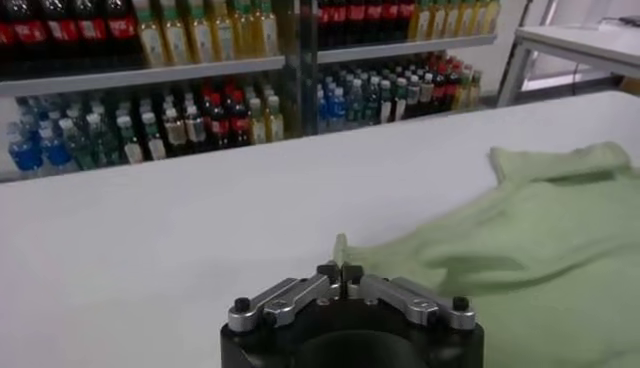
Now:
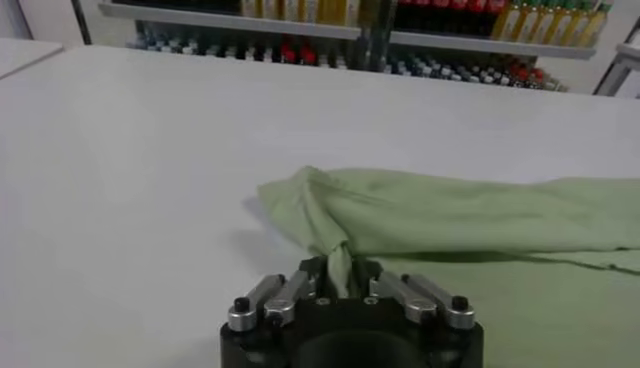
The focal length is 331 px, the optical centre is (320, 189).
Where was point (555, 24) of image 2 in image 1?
[460, 17]
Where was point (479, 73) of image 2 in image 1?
[403, 73]
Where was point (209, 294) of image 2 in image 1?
out of view
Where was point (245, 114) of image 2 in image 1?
[233, 249]
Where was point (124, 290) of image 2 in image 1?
out of view
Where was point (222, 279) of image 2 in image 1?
out of view
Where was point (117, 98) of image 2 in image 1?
[54, 278]
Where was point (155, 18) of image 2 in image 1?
[48, 90]
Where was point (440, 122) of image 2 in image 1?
[438, 187]
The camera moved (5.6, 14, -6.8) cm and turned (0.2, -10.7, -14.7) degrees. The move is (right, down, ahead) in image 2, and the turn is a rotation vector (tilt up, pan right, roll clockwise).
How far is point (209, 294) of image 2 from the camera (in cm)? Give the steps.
In image 1: out of view, so can't triangulate
Depth ~ 21.5 cm
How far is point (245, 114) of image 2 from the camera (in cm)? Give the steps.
In image 1: (233, 249)
Lens distortion: small
Without the rotation = (233, 249) rotated by (-0.2, 10.7, 14.7) degrees = (284, 233)
Disparity in y = 233 - 114 = 119 px
Pixels from centre = 233 - 189 = 44 px
Depth = (focal length * move down - pixels from centre * move ahead) / disparity = (331 * 14 - 44 * (-6.8)) / 119 = (4634 - (-299.2)) / 119 = 4933.2 / 119 = 41.5 cm
